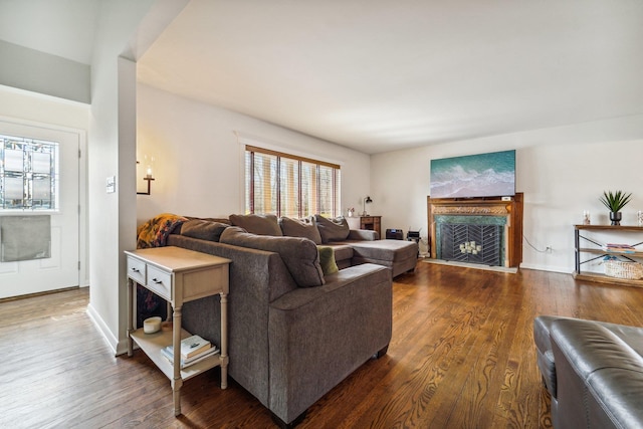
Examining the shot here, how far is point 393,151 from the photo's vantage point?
621cm

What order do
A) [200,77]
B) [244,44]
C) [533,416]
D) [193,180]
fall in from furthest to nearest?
[193,180] > [200,77] > [244,44] > [533,416]

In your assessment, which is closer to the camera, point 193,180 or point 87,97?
point 87,97

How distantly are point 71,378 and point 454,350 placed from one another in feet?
8.44

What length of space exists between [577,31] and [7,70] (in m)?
4.50

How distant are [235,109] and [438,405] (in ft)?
12.4

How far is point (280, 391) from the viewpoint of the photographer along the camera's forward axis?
1.23 meters

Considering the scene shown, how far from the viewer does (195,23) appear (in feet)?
6.35

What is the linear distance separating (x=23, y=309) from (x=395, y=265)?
4.26m

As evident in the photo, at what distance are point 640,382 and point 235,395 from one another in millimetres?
1639

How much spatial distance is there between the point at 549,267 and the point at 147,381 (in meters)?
5.77

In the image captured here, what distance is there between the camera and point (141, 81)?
2.86m

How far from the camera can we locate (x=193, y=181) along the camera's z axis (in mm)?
3332

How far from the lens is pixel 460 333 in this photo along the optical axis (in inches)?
87.3

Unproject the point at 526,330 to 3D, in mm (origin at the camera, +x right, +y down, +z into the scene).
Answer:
(1769, 995, 2262)

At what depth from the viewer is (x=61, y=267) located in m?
3.38

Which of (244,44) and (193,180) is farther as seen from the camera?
(193,180)

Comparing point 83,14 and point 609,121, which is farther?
point 609,121

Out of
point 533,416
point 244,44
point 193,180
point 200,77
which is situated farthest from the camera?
point 193,180

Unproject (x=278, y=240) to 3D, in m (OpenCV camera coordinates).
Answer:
(-0.24, 0.15, 1.49)

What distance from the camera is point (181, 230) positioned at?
2.28 metres

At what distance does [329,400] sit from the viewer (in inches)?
57.1

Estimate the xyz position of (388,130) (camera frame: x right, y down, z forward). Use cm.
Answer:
(117, -147, 459)
